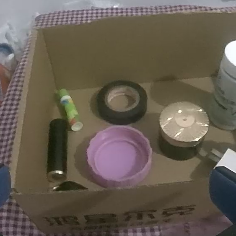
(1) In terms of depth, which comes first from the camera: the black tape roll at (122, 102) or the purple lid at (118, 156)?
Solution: The purple lid
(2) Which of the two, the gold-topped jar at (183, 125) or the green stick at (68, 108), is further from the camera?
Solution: The green stick
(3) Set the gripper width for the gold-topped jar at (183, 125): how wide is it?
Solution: 5.4 centimeters
